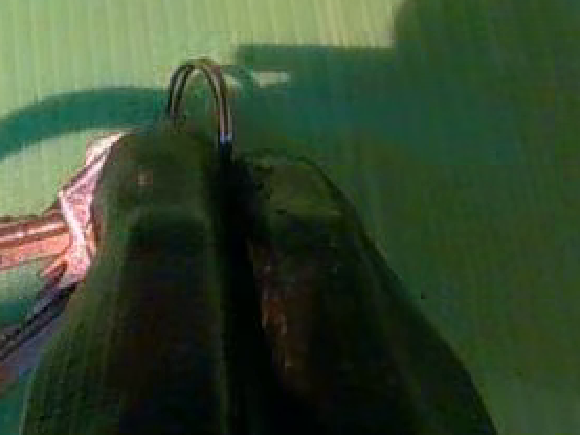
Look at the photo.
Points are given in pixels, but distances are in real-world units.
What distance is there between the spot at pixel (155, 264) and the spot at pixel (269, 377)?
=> 0.013 metres
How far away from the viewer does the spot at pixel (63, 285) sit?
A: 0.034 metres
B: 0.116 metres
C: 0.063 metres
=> B
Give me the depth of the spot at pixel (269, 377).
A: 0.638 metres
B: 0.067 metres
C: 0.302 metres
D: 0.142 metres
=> B
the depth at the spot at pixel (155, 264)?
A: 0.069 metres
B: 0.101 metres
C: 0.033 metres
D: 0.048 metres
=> A
